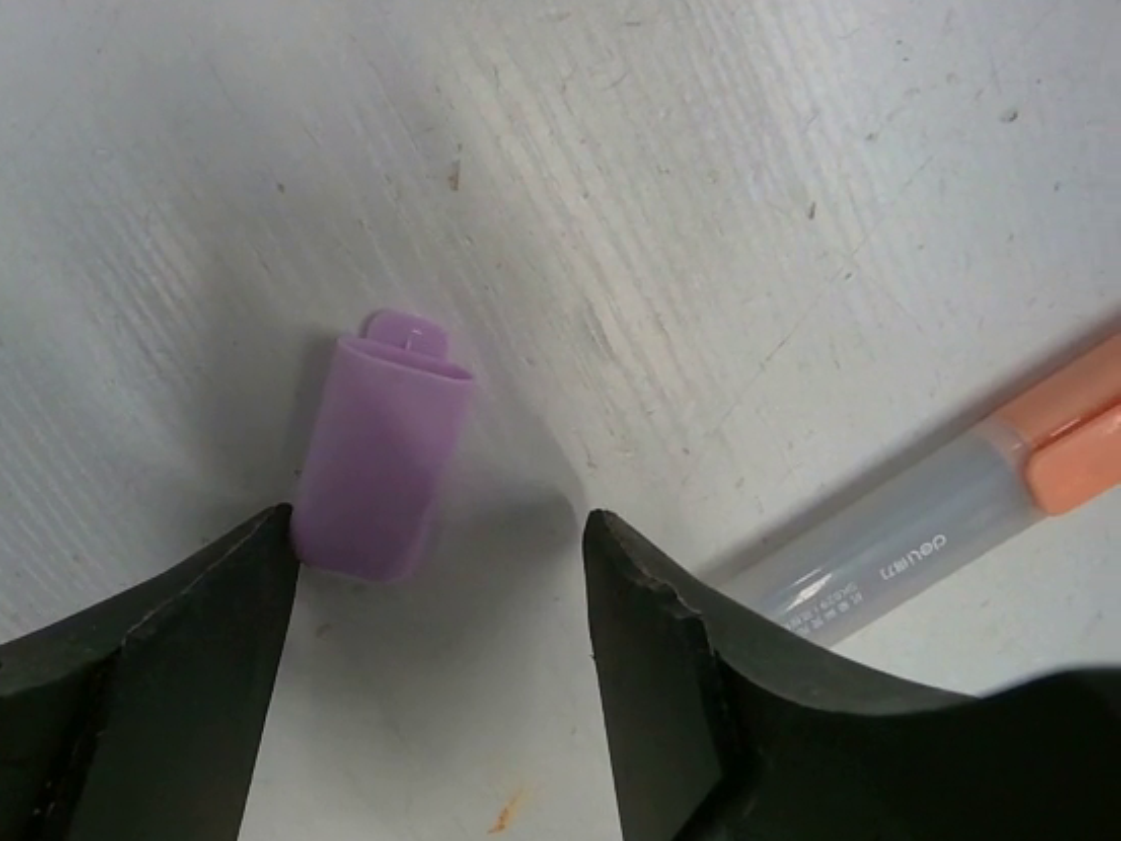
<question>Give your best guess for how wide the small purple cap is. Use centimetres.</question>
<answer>2.4 centimeters</answer>
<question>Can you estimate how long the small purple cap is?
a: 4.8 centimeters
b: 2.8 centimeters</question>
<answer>a</answer>
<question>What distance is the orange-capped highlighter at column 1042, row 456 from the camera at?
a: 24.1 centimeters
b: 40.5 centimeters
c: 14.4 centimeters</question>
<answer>c</answer>
